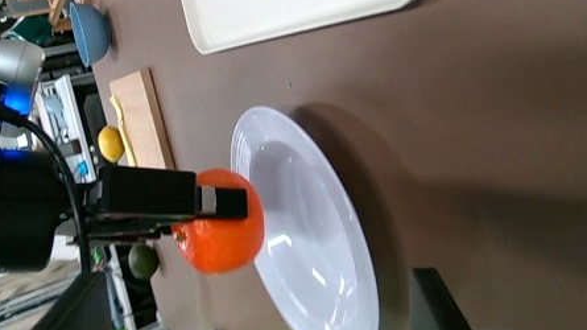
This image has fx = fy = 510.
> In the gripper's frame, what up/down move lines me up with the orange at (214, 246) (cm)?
down 9.5 centimetres
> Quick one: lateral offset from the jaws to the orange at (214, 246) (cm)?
left 5.2 centimetres
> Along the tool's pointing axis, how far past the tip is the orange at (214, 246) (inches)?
9.5 inches
